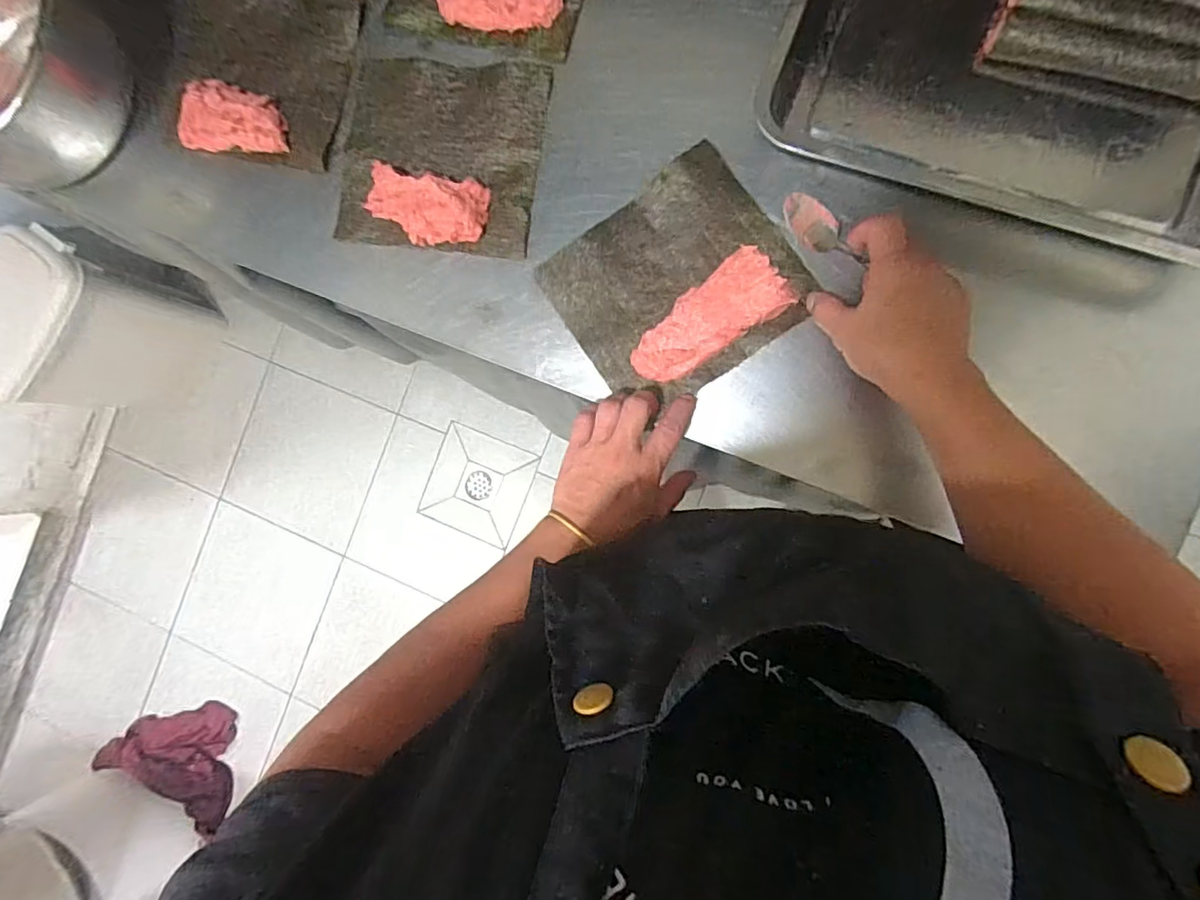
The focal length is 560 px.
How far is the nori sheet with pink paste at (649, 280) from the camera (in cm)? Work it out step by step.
Edges: (582, 350), (769, 217)
True size ≈ 20.7 cm
Apparent size = sqrt((769 - 582)^2 + (350 - 217)^2) = 229 px
Distance from the camera = focal length * true size / apparent size = 560 * 20.7 / 229 = 50.6 cm
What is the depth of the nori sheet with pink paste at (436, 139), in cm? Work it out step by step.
Edges: (344, 155), (541, 155)
True size ≈ 19.1 cm
Apparent size = 541 - 344 = 197 px
Distance from the camera = focal length * true size / apparent size = 560 * 19.1 / 197 = 54.3 cm
